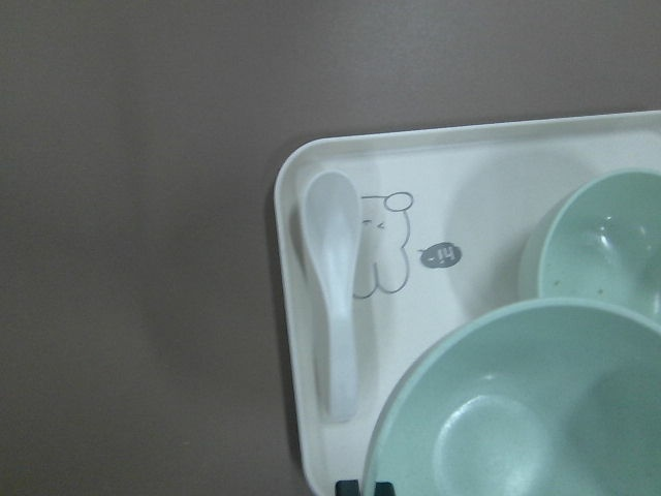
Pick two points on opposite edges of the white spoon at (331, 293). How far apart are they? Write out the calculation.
Real span ≈ 14.7 cm
Opposite edges: (331, 172), (331, 419)
Apparent span = 419 − 172 = 247 px
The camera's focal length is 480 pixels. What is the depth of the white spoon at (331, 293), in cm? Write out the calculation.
Distance = focal length × real span / apparent span = 480 × 14.7 / 247 = 28.6 cm
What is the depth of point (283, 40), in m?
0.304
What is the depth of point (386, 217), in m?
0.308
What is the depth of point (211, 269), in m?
0.287
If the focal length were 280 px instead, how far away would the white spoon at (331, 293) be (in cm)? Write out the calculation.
Distance = focal length × real span / apparent span = 280 × 14.7 / 247 = 16.7 cm
